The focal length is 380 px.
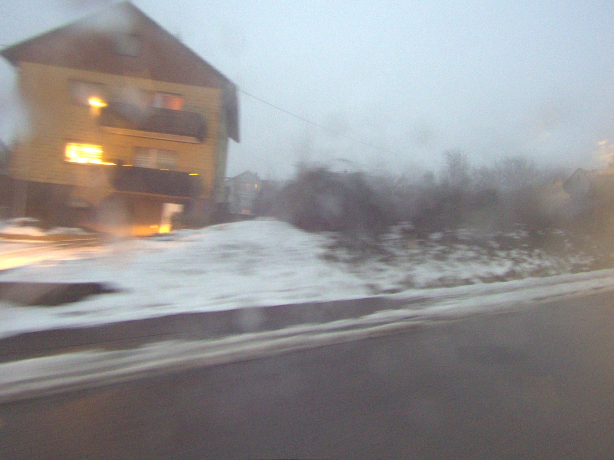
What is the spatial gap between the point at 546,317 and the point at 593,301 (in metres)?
2.82

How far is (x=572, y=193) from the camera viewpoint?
908 inches

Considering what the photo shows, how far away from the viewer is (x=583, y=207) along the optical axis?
71.1ft

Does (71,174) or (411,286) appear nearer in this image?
(411,286)

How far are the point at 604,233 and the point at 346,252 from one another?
17938 millimetres

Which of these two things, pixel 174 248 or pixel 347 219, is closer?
pixel 174 248

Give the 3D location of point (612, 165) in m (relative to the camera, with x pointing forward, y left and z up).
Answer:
(29.67, -23.09, 4.72)

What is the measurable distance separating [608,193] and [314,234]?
899 inches

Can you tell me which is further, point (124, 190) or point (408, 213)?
point (124, 190)

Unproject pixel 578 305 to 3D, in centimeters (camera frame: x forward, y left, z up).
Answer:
(837, -583, -157)

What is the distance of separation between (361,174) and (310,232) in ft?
8.32

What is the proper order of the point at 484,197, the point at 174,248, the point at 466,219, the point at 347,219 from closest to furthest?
1. the point at 174,248
2. the point at 347,219
3. the point at 466,219
4. the point at 484,197

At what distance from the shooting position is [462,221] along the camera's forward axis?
1341cm

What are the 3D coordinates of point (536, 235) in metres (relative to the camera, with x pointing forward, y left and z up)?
(15.56, -9.17, -0.23)

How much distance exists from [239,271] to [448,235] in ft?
25.1

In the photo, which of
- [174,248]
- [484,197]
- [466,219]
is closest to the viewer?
[174,248]

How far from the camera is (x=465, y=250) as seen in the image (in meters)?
12.4

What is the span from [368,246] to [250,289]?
154 inches

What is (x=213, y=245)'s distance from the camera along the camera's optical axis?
793 cm

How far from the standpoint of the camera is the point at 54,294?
5663mm

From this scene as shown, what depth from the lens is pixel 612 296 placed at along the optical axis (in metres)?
9.65

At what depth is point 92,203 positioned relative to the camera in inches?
719

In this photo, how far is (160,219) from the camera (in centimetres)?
1699
